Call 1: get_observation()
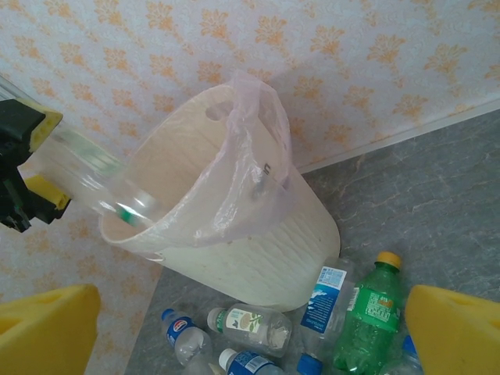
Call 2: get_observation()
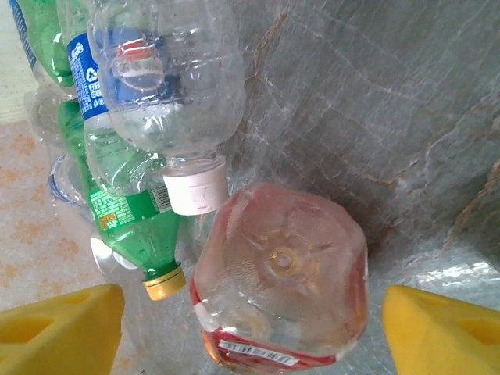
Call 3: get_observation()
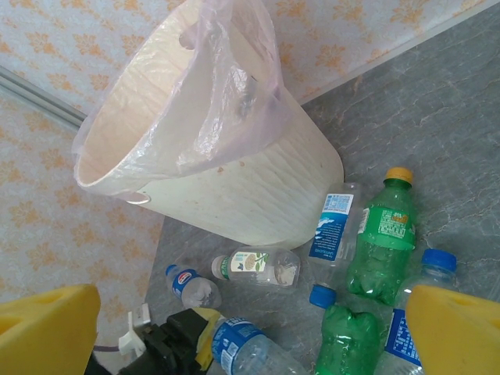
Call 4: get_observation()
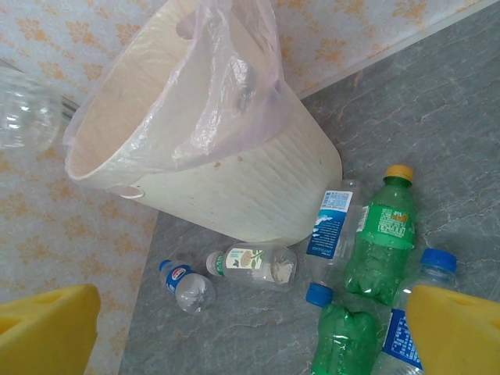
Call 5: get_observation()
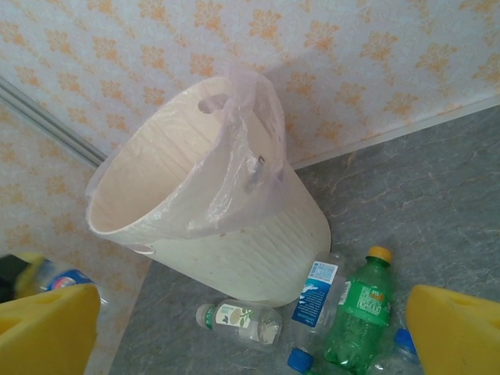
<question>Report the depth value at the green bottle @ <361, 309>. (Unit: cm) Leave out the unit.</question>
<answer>36.6</answer>
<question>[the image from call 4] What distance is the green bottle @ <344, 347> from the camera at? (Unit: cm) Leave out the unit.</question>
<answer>30.5</answer>
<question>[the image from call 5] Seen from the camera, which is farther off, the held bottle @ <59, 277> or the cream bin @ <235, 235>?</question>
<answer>held bottle</answer>
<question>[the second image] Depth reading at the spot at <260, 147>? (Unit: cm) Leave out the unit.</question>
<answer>15.7</answer>
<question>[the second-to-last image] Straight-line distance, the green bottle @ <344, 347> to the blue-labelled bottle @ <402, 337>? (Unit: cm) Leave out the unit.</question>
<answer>5.9</answer>
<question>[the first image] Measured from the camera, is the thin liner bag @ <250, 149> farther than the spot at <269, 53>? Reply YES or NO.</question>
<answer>NO.</answer>
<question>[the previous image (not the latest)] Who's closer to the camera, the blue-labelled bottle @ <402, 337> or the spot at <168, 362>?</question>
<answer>blue-labelled bottle @ <402, 337></answer>
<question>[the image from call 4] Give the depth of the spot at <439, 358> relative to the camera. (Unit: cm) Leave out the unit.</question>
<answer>7.9</answer>
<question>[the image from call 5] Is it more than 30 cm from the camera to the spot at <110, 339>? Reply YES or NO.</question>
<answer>YES.</answer>
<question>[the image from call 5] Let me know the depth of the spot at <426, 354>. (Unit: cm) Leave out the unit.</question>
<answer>8.5</answer>
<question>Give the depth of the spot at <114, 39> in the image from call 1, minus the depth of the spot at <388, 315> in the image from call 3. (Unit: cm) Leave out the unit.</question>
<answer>22.7</answer>
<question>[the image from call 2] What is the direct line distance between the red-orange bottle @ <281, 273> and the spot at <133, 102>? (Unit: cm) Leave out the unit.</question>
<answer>9.1</answer>
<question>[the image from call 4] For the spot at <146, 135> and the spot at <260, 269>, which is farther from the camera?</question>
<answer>spot at <260, 269></answer>
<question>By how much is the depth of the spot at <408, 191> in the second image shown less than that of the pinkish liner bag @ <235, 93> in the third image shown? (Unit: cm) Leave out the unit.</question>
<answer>15.7</answer>
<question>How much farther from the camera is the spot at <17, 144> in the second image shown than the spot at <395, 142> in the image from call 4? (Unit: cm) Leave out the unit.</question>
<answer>30.6</answer>
